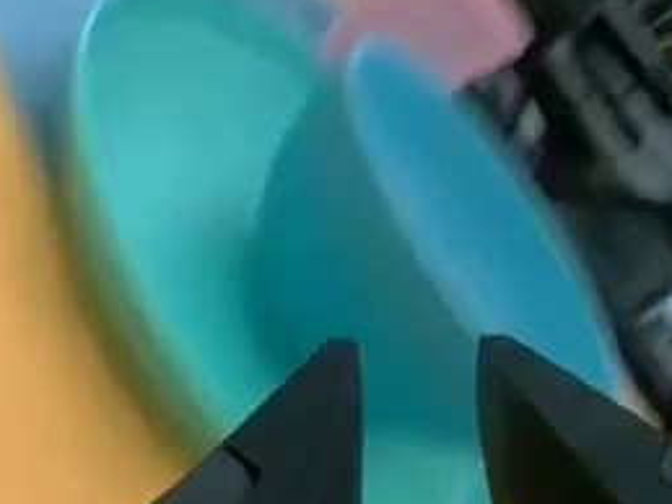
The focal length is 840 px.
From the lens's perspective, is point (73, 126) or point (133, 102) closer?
point (73, 126)

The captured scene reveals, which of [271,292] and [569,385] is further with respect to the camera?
[271,292]

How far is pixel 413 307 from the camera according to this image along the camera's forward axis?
0.738ft

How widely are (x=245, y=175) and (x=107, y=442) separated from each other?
147 millimetres

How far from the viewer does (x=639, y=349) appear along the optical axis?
2.273 feet

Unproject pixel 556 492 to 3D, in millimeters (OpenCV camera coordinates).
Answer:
(20, 22, 78)

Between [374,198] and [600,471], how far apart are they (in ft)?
0.523

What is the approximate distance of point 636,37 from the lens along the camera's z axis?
1314mm

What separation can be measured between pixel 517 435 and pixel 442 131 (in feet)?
0.855

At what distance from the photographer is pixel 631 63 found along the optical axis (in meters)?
1.293

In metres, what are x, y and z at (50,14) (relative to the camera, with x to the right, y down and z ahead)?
(-0.103, -0.086, 0.300)

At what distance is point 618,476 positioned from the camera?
2.70 inches

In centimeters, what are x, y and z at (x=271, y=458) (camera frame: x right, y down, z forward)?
(-0.6, 1.8, 7.3)

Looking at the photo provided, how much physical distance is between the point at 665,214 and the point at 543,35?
0.582 ft

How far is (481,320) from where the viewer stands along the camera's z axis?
22.6 cm

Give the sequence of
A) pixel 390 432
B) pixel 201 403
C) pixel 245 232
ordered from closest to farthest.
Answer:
pixel 201 403 < pixel 390 432 < pixel 245 232

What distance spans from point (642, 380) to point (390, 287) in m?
0.514

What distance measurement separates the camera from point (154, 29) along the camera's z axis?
0.310 metres

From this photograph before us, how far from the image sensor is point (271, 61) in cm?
37.5

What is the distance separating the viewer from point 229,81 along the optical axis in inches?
13.90

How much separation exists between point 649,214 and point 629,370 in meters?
0.126

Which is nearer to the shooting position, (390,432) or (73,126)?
(73,126)

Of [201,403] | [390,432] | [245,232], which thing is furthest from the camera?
[245,232]
